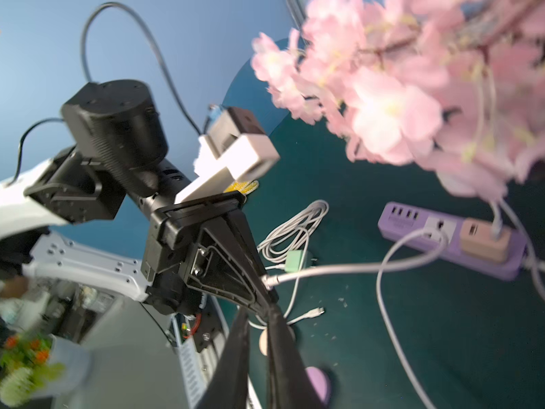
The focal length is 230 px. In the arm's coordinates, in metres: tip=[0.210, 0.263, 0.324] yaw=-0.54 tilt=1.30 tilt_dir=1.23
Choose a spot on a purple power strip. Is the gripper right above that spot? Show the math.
Purple power strip: pixel (401, 227)
Where the gripper would land: (408, 397)
Offset right in the image ≈ 0.074 m (measured in the arm's xy plane; from this camera angle, the point appears left of the landing spot)
Offset up in the image ≈ 0.186 m
Image right, in the arm's axes = (cos(yaw), sin(yaw)) = (cos(-0.54), sin(-0.54)) = (0.858, -0.514)
Image up, in the arm's axes = (-sin(yaw), cos(yaw)) = (0.514, 0.858)
Move = offset right * image right + offset up * image up = 0.074 * (0.858, -0.514) + 0.186 * (0.514, 0.858) = (0.159, 0.122) m
New position = tip + move = (0.210, 0.263) + (0.159, 0.122) = (0.369, 0.385) m
Length of the move = sqrt(0.159^2 + 0.122^2) = 0.200 m
Lined up (within 0.02 m)? 0.200 >= 0.02, so no
